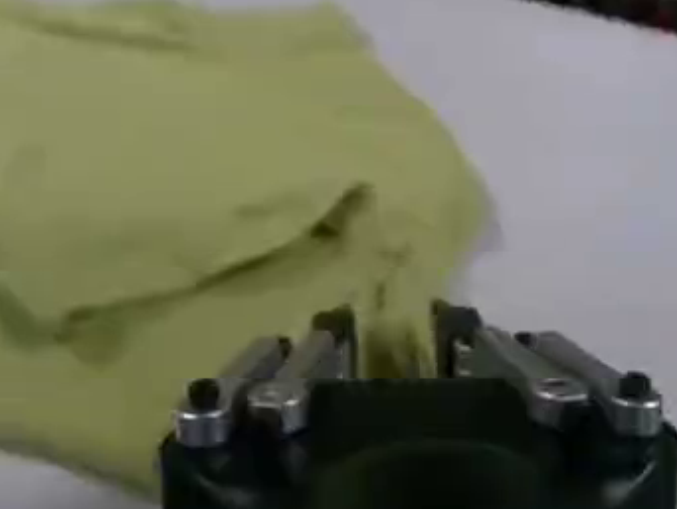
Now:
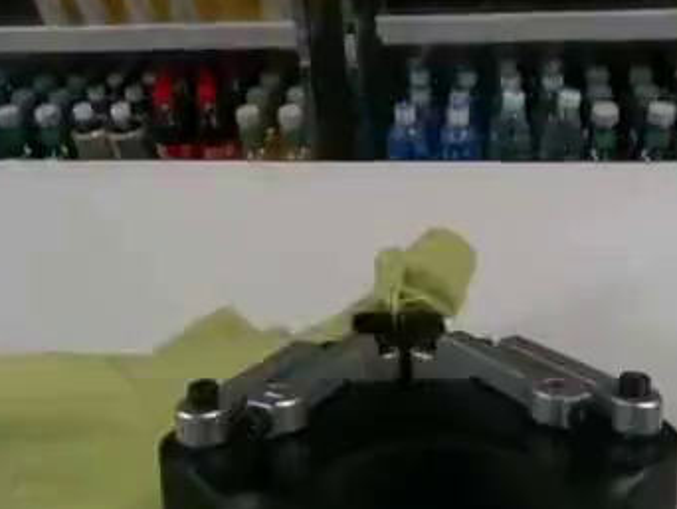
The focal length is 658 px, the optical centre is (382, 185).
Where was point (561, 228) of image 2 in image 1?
[456, 15]
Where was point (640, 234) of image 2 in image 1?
[506, 29]
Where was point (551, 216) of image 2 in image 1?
[451, 8]
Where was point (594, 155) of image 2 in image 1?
hidden
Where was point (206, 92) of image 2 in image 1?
out of view
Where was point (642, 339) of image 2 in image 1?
[491, 68]
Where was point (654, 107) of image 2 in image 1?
hidden
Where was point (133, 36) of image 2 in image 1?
out of view
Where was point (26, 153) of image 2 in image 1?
out of view
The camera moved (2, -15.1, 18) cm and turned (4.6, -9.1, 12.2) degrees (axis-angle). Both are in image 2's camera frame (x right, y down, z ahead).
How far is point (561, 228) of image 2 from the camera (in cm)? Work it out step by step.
Same point in image 1: (456, 15)
Lens distortion: small
Without the rotation = (456, 15) rotated by (-4.6, 9.1, -12.2) degrees = (529, 43)
Shift in y = 43 - 228 = -185 px
Pixels from centre = 43 - 185 = -142 px
Depth = (focal length * move down - pixels from centre * move ahead) / shift = (658 * (-15.1) - (-142) * 18) / (-185) = (-9935.8 - (-2556)) / (-185) = -7379.8 / (-185) = 39.9 cm
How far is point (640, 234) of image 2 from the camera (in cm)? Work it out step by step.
Same point in image 1: (506, 29)
Lens distortion: small
Without the rotation = (506, 29) rotated by (-4.6, 9.1, -12.2) degrees = (583, 44)
Shift in y = 44 - 234 = -190 px
Pixels from centre = 44 - 185 = -141 px
Depth = (focal length * move down - pixels from centre * move ahead) / shift = (658 * (-15.1) - (-141) * 18) / (-190) = (-9935.8 - (-2538)) / (-190) = -7397.8 / (-190) = 38.9 cm
